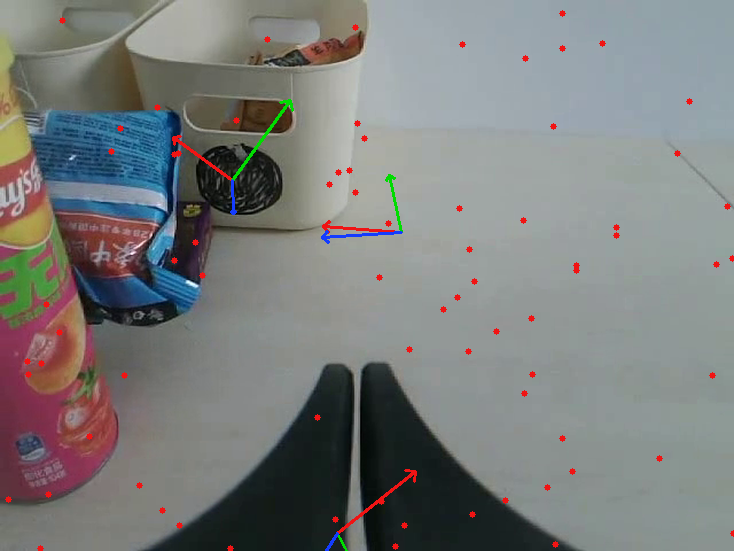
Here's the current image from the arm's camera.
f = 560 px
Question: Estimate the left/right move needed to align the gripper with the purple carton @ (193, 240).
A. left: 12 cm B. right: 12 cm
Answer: A

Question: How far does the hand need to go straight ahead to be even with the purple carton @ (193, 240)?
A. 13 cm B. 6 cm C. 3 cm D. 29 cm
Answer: D

